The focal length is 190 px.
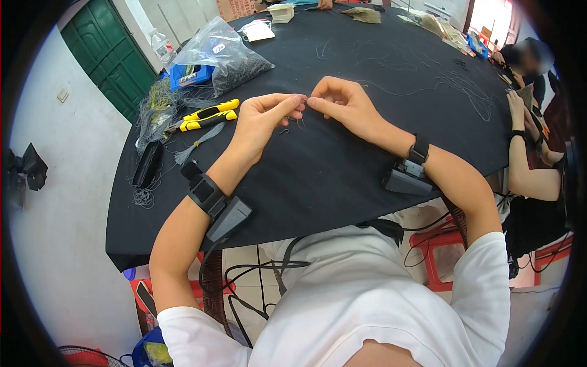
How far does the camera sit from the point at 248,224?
251mm

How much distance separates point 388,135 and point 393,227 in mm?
258

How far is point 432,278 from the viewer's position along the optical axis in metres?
0.650

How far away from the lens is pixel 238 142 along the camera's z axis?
0.222 m

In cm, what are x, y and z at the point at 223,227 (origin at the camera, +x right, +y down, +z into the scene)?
(-8.7, 5.5, 21.9)

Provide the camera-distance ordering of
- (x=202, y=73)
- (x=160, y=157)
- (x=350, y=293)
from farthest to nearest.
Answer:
1. (x=202, y=73)
2. (x=160, y=157)
3. (x=350, y=293)

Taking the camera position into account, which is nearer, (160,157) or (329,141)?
(329,141)

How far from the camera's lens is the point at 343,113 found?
0.216m

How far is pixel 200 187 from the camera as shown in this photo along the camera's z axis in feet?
0.686

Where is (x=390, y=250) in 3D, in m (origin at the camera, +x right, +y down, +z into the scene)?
(0.203, 0.139, 0.336)

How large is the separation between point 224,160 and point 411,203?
0.865 feet

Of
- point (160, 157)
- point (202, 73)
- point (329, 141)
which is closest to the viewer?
point (329, 141)

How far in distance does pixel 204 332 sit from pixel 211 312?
12.2cm

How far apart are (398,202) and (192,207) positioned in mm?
277

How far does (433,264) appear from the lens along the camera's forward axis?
2.178 ft

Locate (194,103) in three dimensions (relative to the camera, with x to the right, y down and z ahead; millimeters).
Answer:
(-240, -196, 378)

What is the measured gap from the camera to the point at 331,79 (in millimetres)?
217

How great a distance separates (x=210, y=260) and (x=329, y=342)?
268 mm

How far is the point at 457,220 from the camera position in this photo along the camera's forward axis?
0.262 metres

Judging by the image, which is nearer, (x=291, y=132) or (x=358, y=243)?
(x=291, y=132)

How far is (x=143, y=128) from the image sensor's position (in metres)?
0.354

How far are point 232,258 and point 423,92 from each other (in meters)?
1.184
